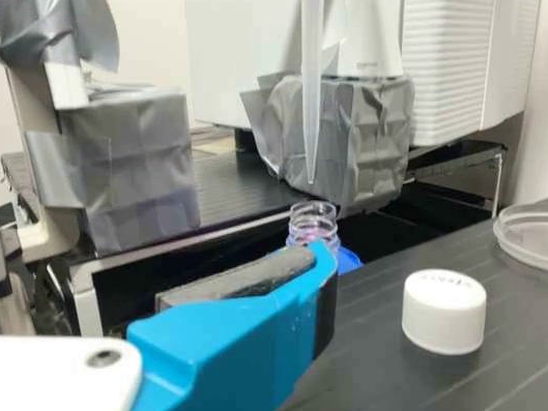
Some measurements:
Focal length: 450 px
**Question:** the depth at the bottle at pixel column 313, row 227 (cm)? No need to be exact. Format: JSON
**Answer:** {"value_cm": 33}

**Question:** At what distance from the camera does pixel column 74, row 98 appear (cm)? No need to be exact. Format: JSON
**Answer:** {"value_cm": 28}

**Question:** ok so pixel column 35, row 311 and pixel column 490, row 93, which one is further away from the camera in this shot
Format: JSON
**Answer:** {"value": "pixel column 490, row 93"}

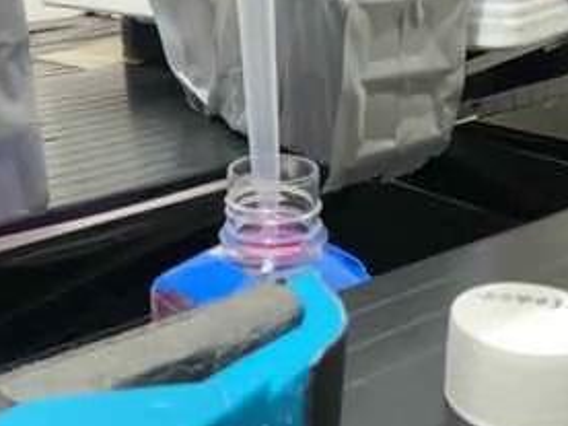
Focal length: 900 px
**Question:** the depth at the cap at pixel column 529, row 359 (cm)? No need to be exact. Format: JSON
**Answer:** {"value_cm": 23}

**Question:** At what distance from the camera does pixel column 392, row 161 appear (cm)? No need to be exact. Format: JSON
**Answer:** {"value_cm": 45}

**Question:** ok so pixel column 494, row 202 and pixel column 178, row 15, which one is further away from the camera in this shot
Format: JSON
**Answer:** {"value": "pixel column 494, row 202"}

